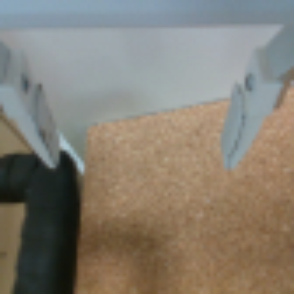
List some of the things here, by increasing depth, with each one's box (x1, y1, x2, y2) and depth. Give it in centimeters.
1. black foam tube: [0, 154, 80, 294], 19.3 cm
2. brown cork board: [77, 98, 294, 294], 36.5 cm

